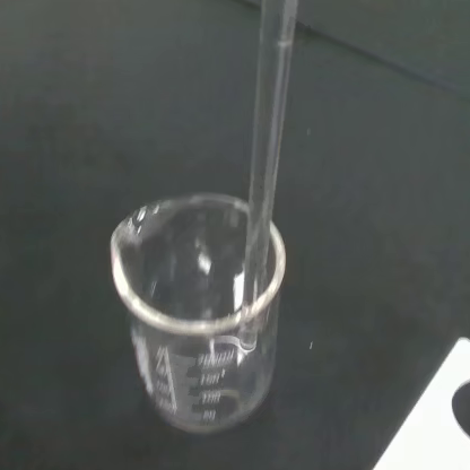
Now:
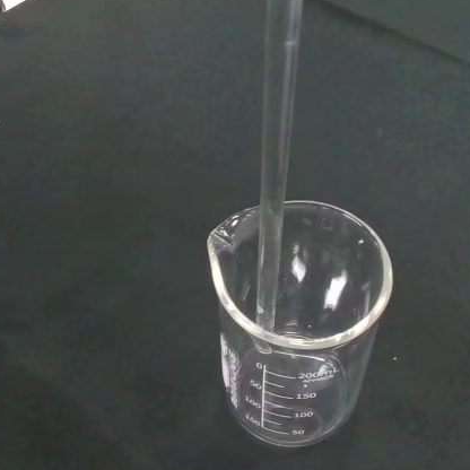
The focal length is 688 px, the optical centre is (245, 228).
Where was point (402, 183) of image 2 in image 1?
[325, 178]
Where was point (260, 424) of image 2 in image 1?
[172, 409]
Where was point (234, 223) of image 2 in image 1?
[140, 218]
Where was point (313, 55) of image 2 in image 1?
[245, 56]
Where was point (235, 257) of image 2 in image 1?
[140, 251]
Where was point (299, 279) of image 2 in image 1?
[206, 273]
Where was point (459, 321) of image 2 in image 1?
[371, 307]
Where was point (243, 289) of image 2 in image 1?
[151, 285]
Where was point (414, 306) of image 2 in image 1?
[329, 294]
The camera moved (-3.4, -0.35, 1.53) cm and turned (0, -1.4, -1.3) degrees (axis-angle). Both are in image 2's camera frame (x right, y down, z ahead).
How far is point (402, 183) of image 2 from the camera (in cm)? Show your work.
Same point in image 1: (325, 178)
Lens distortion: small
With the camera's turn undone = (325, 178) rotated by (0, 1.4, 1.3) degrees = (343, 180)
Shift in x = 343 − 402 = -59 px
Pixels from centre = 343 − 245 = 98 px
Depth = (focal length × move right − pixels from centre × move ahead) ÷ shift = (688 × (-3.4) − 98 × 1.53) ÷ (-59) = (-2339.2 − 149.94) ÷ (-59) = -2489.14 ÷ (-59) = 42.2 cm
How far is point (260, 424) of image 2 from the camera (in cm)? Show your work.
Same point in image 1: (172, 409)
Lens distortion: small
With the camera's turn undone = (172, 409) rotated by (0, 1.4, 1.3) degrees = (185, 407)
Shift in x = 185 − 260 = -75 px
Pixels from centre = 185 − 245 = -60 px
Depth = (focal length × move right − pixels from centre × move ahead) ÷ shift = (688 × (-3.4) − (-60) × 1.53) ÷ (-75) = (-2339.2 − (-91.8)) ÷ (-75) = -2247.4 ÷ (-75) = 30.0 cm
